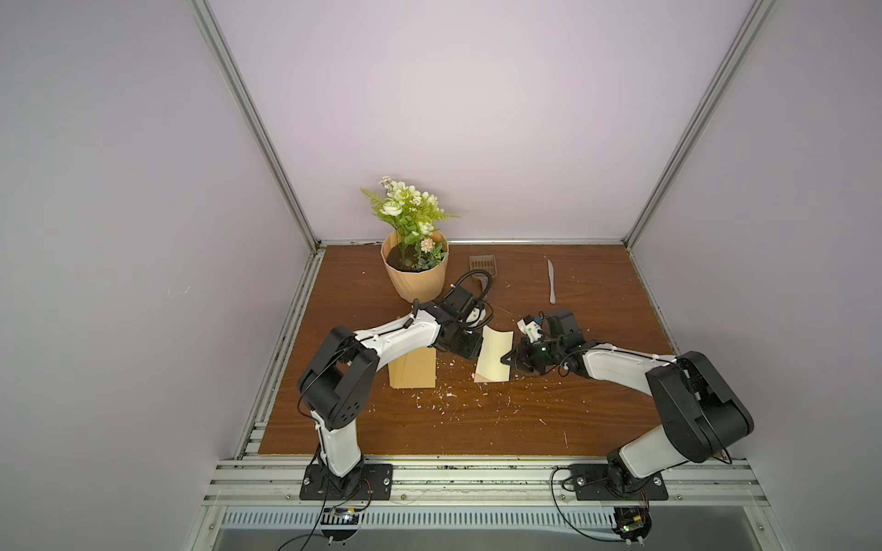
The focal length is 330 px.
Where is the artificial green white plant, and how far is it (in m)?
(415, 219), 0.878 m
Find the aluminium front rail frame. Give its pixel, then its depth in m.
(419, 482), 0.766 m
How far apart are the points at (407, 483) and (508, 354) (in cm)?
38.6
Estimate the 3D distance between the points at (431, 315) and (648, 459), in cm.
46.1
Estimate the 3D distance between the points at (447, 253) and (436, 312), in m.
0.322
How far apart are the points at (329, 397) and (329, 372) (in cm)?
4.3
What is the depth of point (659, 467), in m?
0.564
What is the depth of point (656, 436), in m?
0.545
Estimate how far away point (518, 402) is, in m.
0.867
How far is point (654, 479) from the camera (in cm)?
74.6
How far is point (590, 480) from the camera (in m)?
0.745
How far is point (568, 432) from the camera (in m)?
0.821
